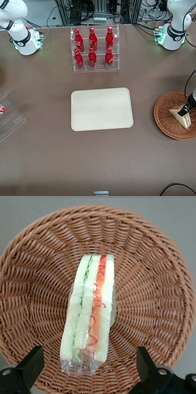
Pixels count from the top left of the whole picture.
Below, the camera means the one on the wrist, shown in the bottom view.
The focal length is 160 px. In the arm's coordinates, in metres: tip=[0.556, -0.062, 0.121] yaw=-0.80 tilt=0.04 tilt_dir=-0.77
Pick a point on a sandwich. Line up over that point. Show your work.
Sandwich: pixel (89, 318)
Going straight down, the gripper lands at: (91, 348)
Gap right in the image ≈ -0.002 m
Gap up in the image ≈ 0.028 m
Image right, in the arm's axes = (cos(yaw), sin(yaw)) = (cos(-0.80), sin(-0.80)) = (0.697, -0.717)
Image up, in the arm's axes = (-sin(yaw), cos(yaw)) = (0.717, 0.697)
Move = gap right × image right + gap up × image up = -0.002 × (0.697, -0.717) + 0.028 × (0.717, 0.697) = (0.019, 0.021) m
Goal = tip + move = (0.556, -0.062) + (0.019, 0.021) = (0.575, -0.041) m
Length of the move = √(0.019² + 0.021²) = 0.028 m
Lined up before the move (within 0.02 m)? 0.028 ≥ 0.02, so no
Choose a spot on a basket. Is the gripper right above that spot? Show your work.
Basket: pixel (24, 288)
Going straight down, the gripper lands at: (91, 348)
Gap right in the image ≈ -0.106 m
Gap up in the image ≈ 0.054 m
Image right, in the arm's axes = (cos(yaw), sin(yaw)) = (cos(-0.80), sin(-0.80)) = (0.697, -0.717)
Image up, in the arm's axes = (-sin(yaw), cos(yaw)) = (0.717, 0.697)
Move = gap right × image right + gap up × image up = -0.106 × (0.697, -0.717) + 0.054 × (0.717, 0.697) = (-0.035, 0.114) m
Goal = tip + move = (0.556, -0.062) + (-0.035, 0.114) = (0.521, 0.052) m
Length of the move = √((-0.035)² + 0.114²) = 0.119 m
Lined up (within 0.02 m)? 0.119 ≥ 0.02, so no
